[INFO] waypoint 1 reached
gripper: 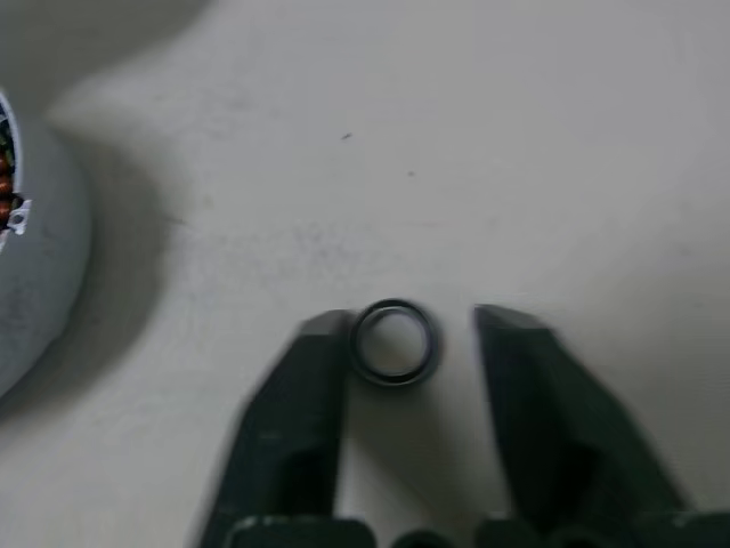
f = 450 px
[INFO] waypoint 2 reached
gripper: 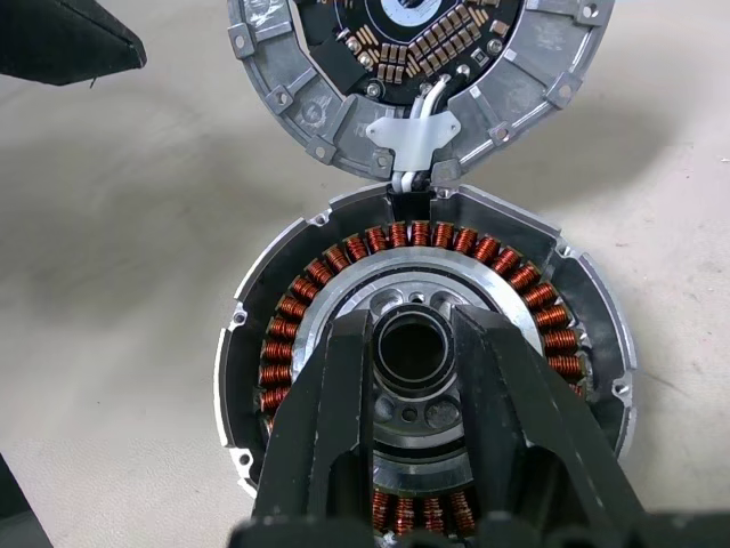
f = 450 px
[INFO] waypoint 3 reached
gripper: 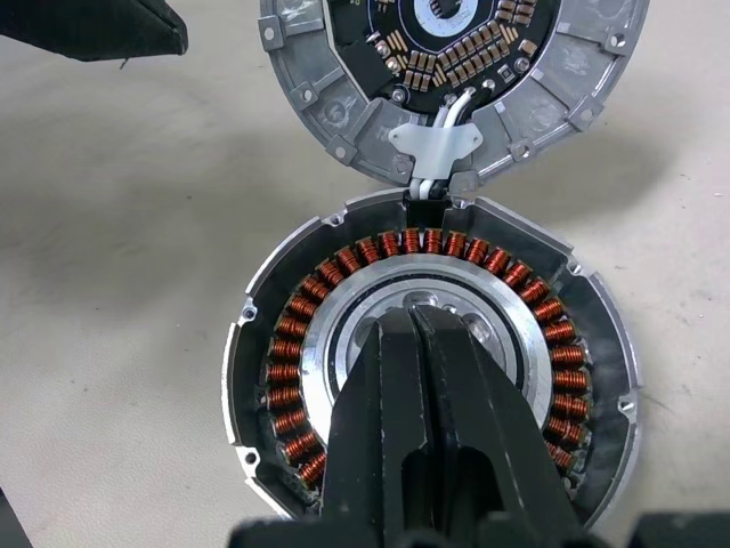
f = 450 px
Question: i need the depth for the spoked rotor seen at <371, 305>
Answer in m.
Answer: 0.125

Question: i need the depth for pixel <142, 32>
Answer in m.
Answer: 0.111

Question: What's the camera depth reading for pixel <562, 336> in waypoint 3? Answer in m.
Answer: 0.118

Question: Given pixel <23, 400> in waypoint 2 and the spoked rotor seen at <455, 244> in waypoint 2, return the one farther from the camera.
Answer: pixel <23, 400> in waypoint 2

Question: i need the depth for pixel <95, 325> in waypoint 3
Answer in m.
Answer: 0.160

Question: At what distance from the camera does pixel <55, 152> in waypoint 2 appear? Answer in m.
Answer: 0.218

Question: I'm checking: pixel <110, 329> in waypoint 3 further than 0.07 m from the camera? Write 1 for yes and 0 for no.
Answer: 1

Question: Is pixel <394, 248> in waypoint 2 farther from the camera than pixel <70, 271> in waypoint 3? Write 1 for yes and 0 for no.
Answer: 0

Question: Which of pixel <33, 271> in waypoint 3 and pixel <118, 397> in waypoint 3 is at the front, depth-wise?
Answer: pixel <118, 397> in waypoint 3

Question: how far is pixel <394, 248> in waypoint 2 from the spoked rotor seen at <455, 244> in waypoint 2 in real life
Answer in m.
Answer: 0.018

